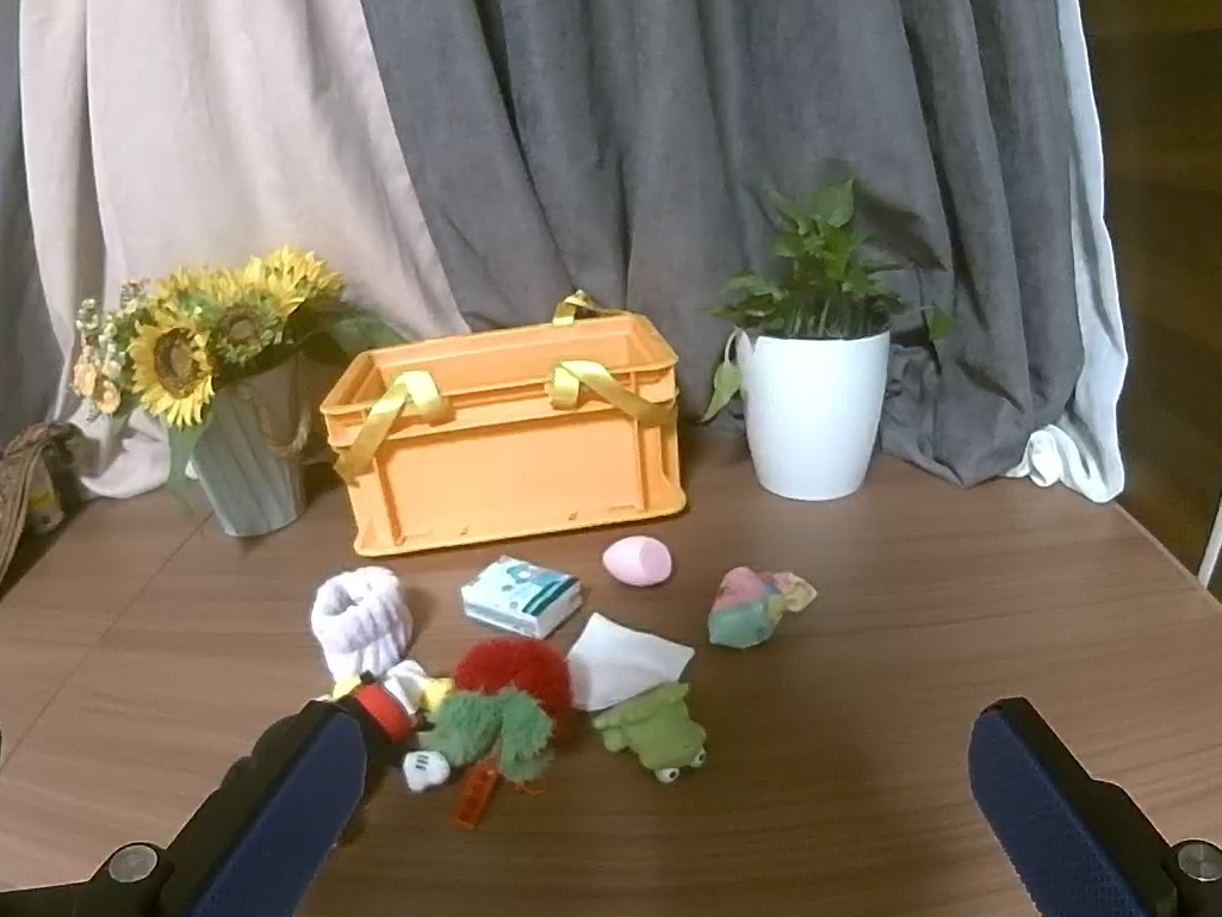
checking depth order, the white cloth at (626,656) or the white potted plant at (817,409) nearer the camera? The white cloth.
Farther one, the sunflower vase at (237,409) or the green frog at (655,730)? The sunflower vase.
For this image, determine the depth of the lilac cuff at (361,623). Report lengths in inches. 17.5 inches.
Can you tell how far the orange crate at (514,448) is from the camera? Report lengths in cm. 58.3 centimeters.
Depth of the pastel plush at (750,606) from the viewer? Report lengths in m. 0.459 meters.
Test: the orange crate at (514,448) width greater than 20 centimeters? Yes.
